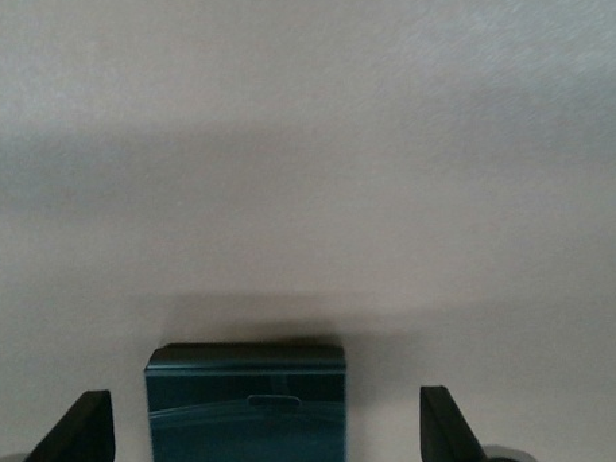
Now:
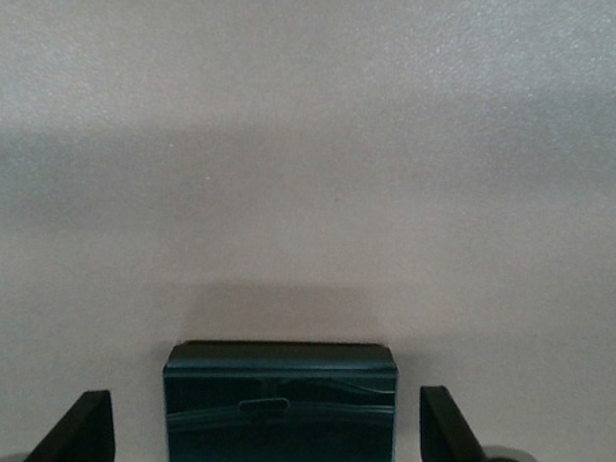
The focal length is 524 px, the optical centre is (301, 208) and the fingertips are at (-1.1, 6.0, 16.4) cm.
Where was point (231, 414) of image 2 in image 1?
[209, 411]
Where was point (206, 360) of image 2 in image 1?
[184, 361]
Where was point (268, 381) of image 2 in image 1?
[238, 380]
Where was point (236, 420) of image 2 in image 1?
[214, 417]
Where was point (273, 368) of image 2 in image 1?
[245, 368]
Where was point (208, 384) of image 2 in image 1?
[186, 383]
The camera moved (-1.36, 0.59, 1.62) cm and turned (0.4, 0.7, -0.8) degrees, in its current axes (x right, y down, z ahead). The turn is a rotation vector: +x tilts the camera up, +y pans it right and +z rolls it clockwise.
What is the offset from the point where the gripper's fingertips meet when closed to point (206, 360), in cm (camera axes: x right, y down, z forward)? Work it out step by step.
Match in image 1: (184, 361)
Lens distortion: small
With the camera's turn undone = (184, 361) rotated by (-0.4, -0.7, 0.8) degrees = (175, 364)
Shift in x = 175 - 206 = -31 px
Pixels from centre = 175 - 301 = -126 px
Depth = (focal length × move right - pixels from centre × move ahead) / shift = (524 × (-1.36) - (-126) × 1.62) / (-31) = (-712.64 - (-204.12)) / (-31) = -508.52 / (-31) = 16.4 cm
Right of the camera = (x - centre x) × depth / focal length = (206 - 301) × 16.4 / 524 = -3.0 cm
Down from the camera = (y - centre y) × depth / focal length = (360 - 208) × 16.4 / 524 = 4.8 cm
Offset = (right, down, depth) - fingertips = (-3.0, 4.8, 16.4) - (-1.1, 6.0, 16.4) = (-1.9, -1.2, 0.0) cm
Between the fingers? maybe
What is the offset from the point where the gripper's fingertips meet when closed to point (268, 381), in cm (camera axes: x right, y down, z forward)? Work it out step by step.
Match in image 1: (238, 380)
Lens distortion: small
With the camera's turn undone = (238, 380) rotated by (-0.4, -0.7, 0.8) degrees = (229, 383)
Shift in x = 229 - 268 = -39 px
Pixels from centre = 229 - 301 = -72 px
Depth = (focal length × move right - pixels from centre × move ahead) / shift = (524 × (-1.36) - (-72) × 1.62) / (-39) = (-712.64 - (-116.64)) / (-39) = -596 / (-39) = 15.3 cm
Right of the camera = (x - centre x) × depth / focal length = (268 - 301) × 15.3 / 524 = -1.0 cm
Down from the camera = (y - centre y) × depth / focal length = (381 - 208) × 15.3 / 524 = 5.1 cm
Offset = (right, down, depth) - fingertips = (-1.0, 5.1, 15.3) - (-1.1, 6.0, 16.4) = (0.1, -0.9, -1.1) cm
Between the fingers? yes
